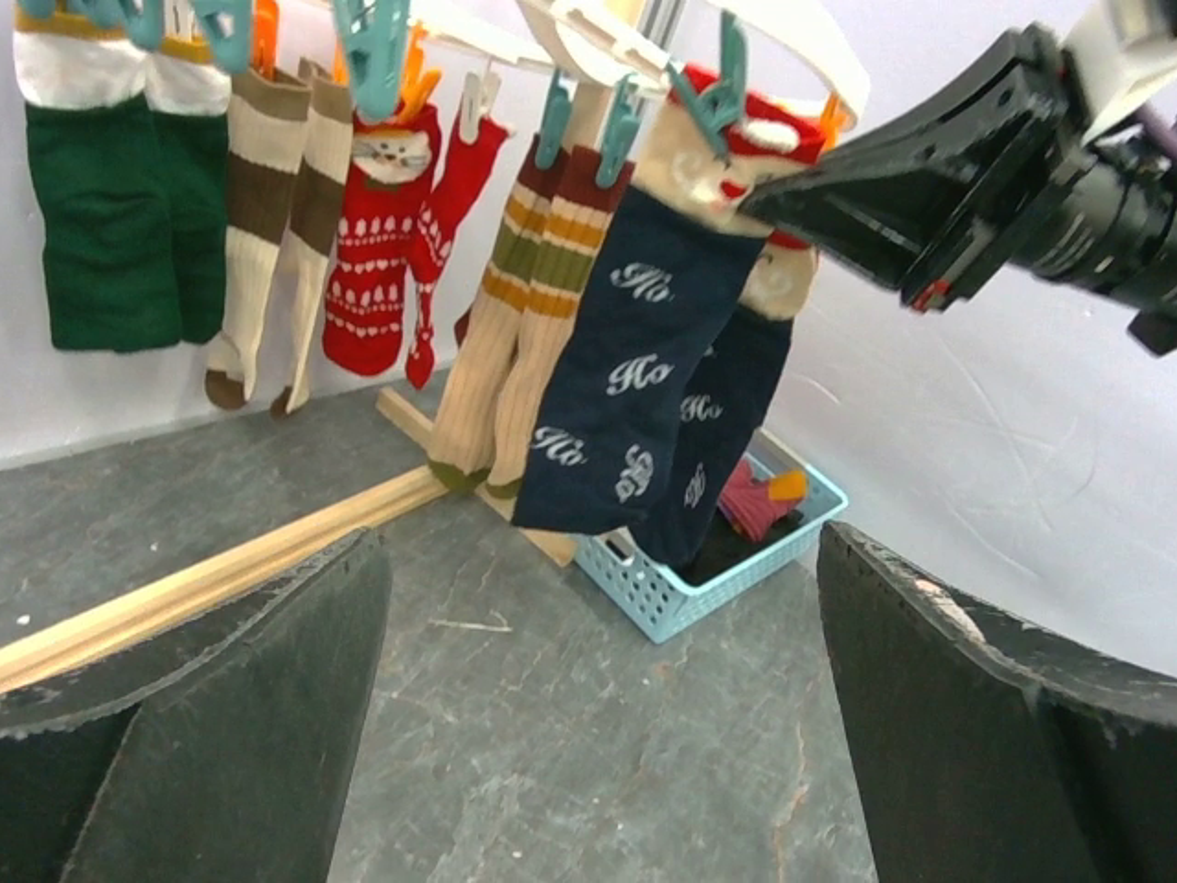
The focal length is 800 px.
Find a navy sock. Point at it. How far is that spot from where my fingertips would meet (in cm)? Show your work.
Where the fingertips would meet: pixel (601, 543), depth ≈ 14.9 cm
Navy sock: pixel (672, 267), depth ≈ 37.7 cm
Ahead = object depth - fingertip depth = 37.7 - 14.9 = 22.8 cm
Right of the fingertips ≈ 3.0 cm
Down from the fingertips ≈ -10.2 cm
Total distance = √(ahead² + right² + down²) = √(22.8² + 3.0² + (-10.2)²) = 25.2 cm
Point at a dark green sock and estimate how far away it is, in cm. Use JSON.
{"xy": [92, 151], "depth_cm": 51.5}
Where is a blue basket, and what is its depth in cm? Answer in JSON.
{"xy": [655, 596], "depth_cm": 69.1}
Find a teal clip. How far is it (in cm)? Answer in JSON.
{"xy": [624, 120], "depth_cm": 51.7}
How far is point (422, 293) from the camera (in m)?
0.736
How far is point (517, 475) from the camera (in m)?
0.649
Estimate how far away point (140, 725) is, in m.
0.070
